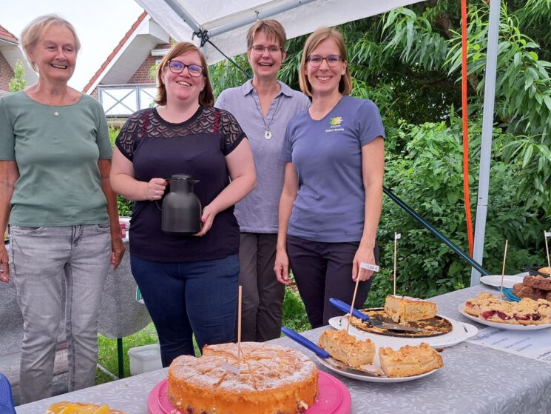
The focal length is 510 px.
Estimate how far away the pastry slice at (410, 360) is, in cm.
126.1
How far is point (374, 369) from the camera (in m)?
1.245
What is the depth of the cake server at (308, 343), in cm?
129.5
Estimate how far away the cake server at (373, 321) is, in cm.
162.9
